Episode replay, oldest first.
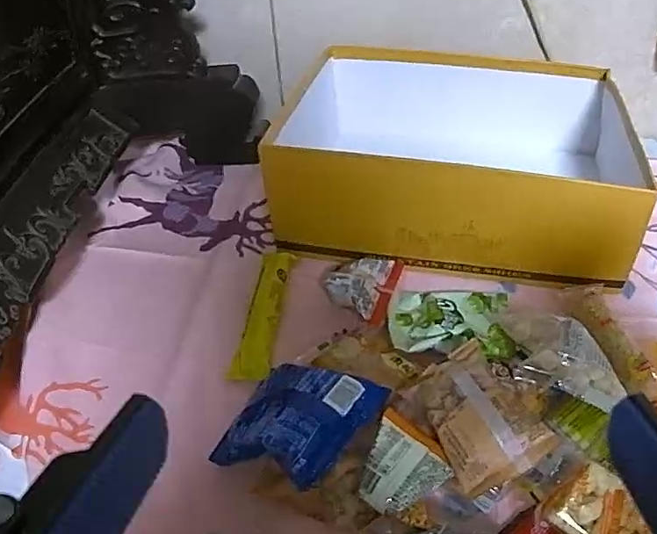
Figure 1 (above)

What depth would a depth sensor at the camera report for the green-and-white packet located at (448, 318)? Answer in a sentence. The green-and-white packet located at (448, 318) sits 419 millimeters from the camera.
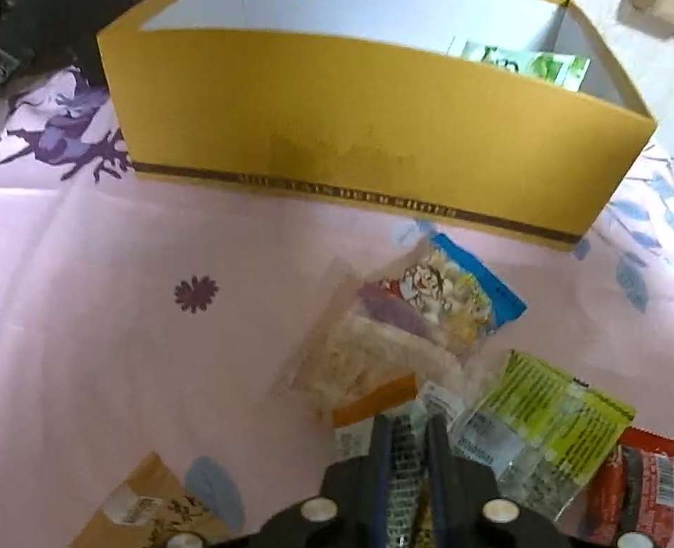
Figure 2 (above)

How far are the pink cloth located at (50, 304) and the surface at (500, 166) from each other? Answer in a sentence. A straight line from the pink cloth located at (50, 304) to the surface at (500, 166) would be 292 millimeters long.
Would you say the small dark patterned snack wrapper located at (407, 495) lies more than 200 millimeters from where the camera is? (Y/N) N
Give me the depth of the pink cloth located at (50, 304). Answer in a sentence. Along the camera's viewing axis, the pink cloth located at (50, 304) is 242 millimeters out.
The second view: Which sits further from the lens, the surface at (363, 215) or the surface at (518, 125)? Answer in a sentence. When the surface at (518, 125) and the surface at (363, 215) are compared by camera distance, the farther is the surface at (363, 215).
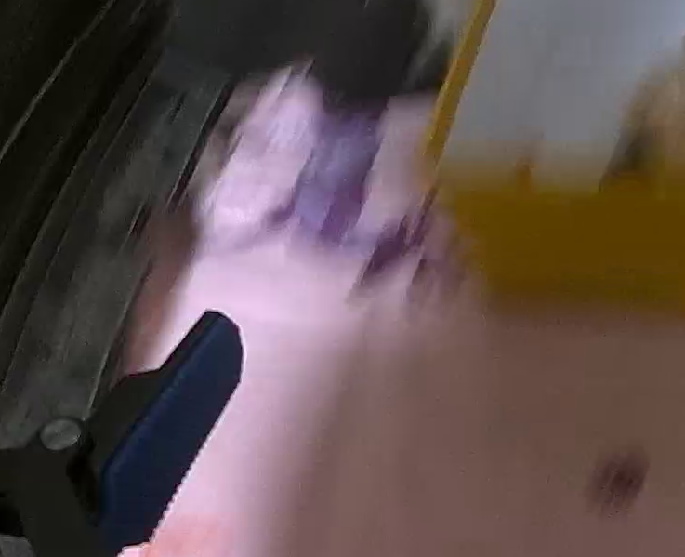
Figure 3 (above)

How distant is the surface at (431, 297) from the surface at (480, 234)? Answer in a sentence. The actual distance between the surface at (480, 234) and the surface at (431, 297) is close to 84 millimeters.
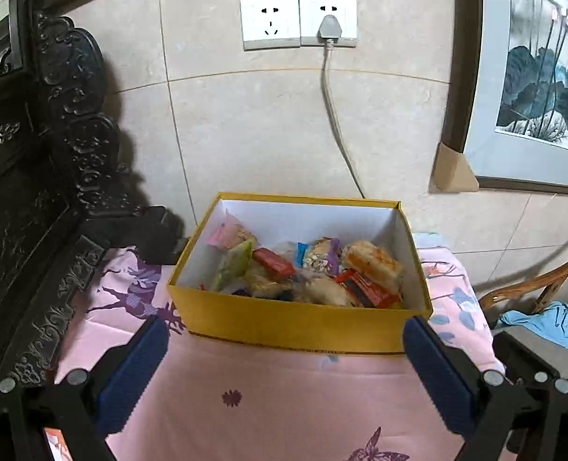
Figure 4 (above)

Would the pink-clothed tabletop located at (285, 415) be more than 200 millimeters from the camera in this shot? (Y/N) Y
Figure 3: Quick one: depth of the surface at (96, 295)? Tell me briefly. The surface at (96, 295) is at a depth of 331 millimeters.
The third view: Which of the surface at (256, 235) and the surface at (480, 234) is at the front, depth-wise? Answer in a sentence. Of the surface at (256, 235) and the surface at (480, 234), the one in front from the camera's view is the surface at (480, 234).
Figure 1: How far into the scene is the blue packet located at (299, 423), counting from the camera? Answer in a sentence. The distance between the lens and the blue packet located at (299, 423) is 327 millimeters.
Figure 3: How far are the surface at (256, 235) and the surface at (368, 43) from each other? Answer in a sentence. The 3D distance between the surface at (256, 235) and the surface at (368, 43) comes to 158 millimeters.
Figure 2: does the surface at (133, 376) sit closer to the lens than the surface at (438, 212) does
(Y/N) Y
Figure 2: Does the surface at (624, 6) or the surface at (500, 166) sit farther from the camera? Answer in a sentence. As for the surface at (624, 6) and the surface at (500, 166), the farther away is the surface at (624, 6).
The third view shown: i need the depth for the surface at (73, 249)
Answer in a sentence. Measured from the camera, the surface at (73, 249) is 332 millimeters away.
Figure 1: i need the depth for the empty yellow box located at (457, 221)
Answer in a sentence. Measured from the camera, the empty yellow box located at (457, 221) is 432 millimeters away.
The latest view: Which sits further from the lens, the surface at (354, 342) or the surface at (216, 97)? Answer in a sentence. Given the surface at (216, 97) and the surface at (354, 342), the farther one from the lens is the surface at (216, 97).
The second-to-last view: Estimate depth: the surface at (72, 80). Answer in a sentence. The z-distance from the camera to the surface at (72, 80) is 337 millimeters.
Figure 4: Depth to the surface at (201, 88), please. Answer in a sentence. The distance from the camera to the surface at (201, 88) is 415 millimeters.
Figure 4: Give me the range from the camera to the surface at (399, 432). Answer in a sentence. The range from the camera to the surface at (399, 432) is 280 millimeters.
